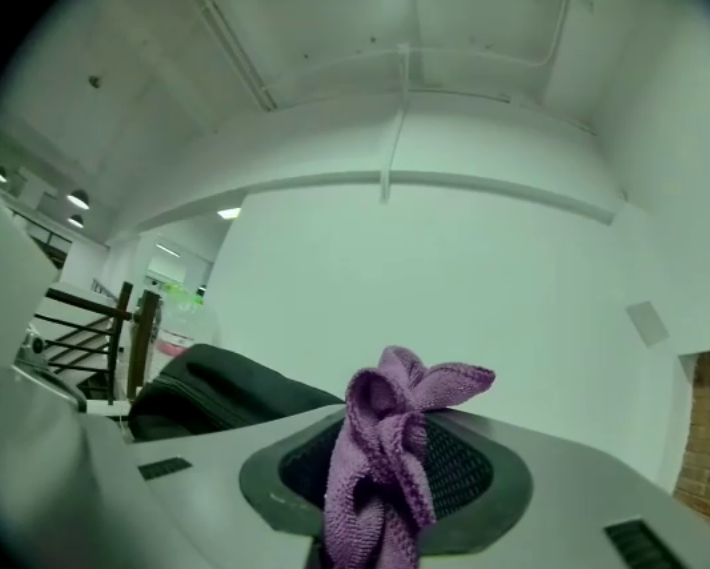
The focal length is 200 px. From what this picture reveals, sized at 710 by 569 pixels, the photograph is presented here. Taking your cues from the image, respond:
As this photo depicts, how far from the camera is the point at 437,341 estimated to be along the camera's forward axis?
659 mm

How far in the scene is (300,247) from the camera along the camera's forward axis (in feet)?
3.310

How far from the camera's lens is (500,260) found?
688 mm

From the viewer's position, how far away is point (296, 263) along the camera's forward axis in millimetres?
980

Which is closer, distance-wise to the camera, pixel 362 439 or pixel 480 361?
pixel 362 439

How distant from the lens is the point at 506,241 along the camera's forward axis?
2.313 ft

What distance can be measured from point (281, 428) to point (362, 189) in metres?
1.115

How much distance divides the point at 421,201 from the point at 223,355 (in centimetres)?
96.3

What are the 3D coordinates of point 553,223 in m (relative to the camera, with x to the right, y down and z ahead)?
(0.901, -0.320, 0.661)

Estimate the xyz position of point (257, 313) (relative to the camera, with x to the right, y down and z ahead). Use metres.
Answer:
(-0.476, 0.134, 0.949)

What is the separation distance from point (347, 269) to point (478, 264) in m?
0.549

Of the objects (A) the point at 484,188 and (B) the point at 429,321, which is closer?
(B) the point at 429,321

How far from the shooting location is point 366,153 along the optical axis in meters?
1.085

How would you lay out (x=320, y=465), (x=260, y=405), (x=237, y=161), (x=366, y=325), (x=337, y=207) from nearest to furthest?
(x=320, y=465), (x=260, y=405), (x=366, y=325), (x=337, y=207), (x=237, y=161)

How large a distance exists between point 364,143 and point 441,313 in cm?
111.9

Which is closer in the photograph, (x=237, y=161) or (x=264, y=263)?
(x=264, y=263)

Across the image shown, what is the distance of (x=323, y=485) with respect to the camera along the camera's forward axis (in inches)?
2.47

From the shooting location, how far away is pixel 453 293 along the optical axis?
702 millimetres

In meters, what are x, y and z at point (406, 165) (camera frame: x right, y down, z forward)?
(0.248, -0.616, 0.950)

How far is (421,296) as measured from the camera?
73.8 centimetres

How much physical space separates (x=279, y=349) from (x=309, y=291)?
0.290m

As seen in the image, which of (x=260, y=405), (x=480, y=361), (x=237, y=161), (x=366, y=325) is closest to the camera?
(x=260, y=405)

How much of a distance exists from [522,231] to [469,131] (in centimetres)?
73.2
